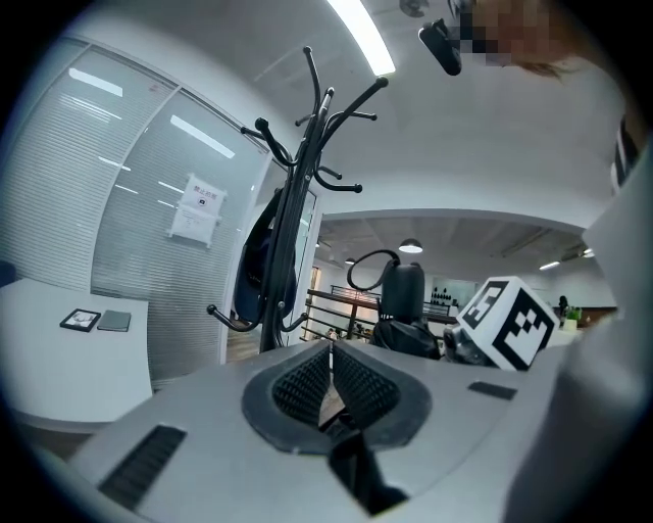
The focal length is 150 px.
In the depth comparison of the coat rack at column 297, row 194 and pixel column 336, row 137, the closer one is the coat rack at column 297, row 194.
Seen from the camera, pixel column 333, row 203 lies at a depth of 2.25 m.
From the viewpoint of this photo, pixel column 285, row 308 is 0.28 m away.
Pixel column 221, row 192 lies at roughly 1.09 m from the camera.
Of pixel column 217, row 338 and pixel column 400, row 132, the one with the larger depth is pixel column 400, row 132.
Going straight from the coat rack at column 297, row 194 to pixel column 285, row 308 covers 0.23 m.
